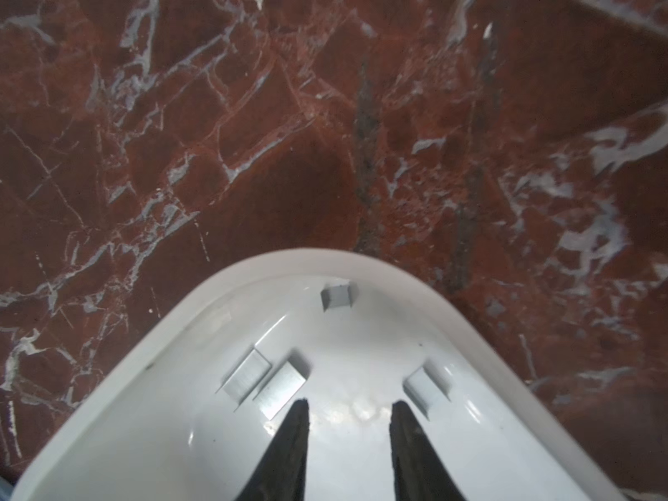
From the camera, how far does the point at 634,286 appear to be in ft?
0.36

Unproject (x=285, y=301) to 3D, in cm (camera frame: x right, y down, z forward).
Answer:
(-2.3, 2.2, 13.4)

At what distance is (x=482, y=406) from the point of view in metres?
0.12

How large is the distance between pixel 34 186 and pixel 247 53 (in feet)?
0.44

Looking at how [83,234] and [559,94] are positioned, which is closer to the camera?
[559,94]

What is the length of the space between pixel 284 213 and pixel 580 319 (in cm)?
13.8

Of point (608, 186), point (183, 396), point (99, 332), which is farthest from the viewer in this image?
point (99, 332)

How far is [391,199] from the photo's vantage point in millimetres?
127

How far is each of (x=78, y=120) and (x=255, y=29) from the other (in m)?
0.10

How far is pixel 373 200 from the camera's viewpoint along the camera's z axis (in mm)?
128

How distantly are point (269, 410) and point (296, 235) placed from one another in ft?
0.26

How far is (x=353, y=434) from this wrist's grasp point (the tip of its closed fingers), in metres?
0.05

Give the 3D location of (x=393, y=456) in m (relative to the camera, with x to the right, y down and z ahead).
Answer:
(0.019, 0.060, 0.087)

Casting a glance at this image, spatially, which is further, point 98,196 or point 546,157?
point 98,196

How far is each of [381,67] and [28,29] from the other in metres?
0.18

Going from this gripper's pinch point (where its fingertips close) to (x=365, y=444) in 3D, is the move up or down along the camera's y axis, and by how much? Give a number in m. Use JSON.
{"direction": "down", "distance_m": 0.034}

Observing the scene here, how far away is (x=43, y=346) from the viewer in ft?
0.54

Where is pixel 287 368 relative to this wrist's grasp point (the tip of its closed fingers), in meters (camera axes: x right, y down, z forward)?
(-0.025, 0.000, 0.039)

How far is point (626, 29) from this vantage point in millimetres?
108

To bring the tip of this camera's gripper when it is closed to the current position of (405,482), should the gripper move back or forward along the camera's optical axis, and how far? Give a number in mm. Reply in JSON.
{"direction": "back", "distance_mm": 25}

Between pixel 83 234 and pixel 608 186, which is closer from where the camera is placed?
pixel 608 186

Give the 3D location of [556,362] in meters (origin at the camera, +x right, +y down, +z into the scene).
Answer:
(0.097, 0.045, 0.118)

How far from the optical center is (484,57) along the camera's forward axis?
117mm

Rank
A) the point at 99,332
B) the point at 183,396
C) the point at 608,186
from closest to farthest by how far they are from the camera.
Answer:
1. the point at 608,186
2. the point at 183,396
3. the point at 99,332

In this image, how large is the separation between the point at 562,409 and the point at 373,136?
0.14 meters

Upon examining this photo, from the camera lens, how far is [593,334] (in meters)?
0.12

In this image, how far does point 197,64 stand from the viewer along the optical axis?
0.14m
